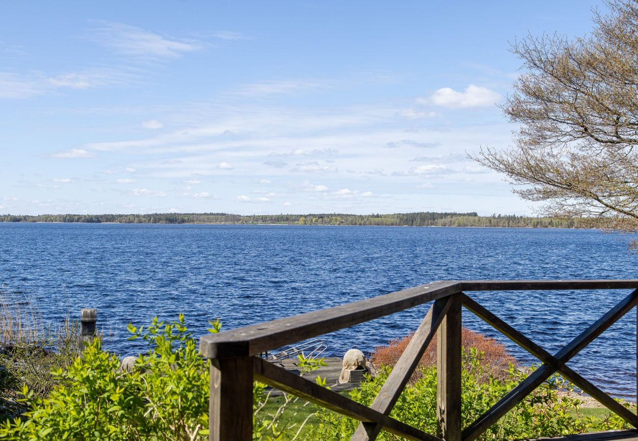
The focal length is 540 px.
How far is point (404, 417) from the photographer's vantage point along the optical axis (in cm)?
360

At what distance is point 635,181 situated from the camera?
12.8m

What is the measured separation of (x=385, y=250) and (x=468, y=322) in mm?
52889

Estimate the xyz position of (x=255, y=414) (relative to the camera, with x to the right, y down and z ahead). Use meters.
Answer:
(-0.30, 0.93, 2.60)

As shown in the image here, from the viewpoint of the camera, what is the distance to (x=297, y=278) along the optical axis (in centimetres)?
3891

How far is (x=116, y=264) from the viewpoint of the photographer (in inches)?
1923

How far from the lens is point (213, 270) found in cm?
4375

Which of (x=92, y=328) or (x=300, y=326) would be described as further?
(x=92, y=328)

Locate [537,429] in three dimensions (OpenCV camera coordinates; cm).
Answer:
(148, 142, 367)

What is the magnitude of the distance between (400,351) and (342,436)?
7828 millimetres

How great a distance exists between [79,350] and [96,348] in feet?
23.8

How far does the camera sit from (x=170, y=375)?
2371 millimetres

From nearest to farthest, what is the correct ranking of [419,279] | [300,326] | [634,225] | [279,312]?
[300,326] < [634,225] < [279,312] < [419,279]

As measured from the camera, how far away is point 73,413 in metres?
2.32

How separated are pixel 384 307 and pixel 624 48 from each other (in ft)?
43.5

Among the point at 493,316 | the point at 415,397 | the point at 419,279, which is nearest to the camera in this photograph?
the point at 493,316

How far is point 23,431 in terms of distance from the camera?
2.33 m

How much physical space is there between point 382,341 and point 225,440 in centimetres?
1683

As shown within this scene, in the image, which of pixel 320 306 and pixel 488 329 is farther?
pixel 320 306

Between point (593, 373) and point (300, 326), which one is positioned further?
point (593, 373)

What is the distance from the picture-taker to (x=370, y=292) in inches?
1211

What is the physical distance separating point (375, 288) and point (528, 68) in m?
19.6

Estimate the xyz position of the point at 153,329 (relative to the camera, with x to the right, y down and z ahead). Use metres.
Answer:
(-0.83, 0.55, 2.72)
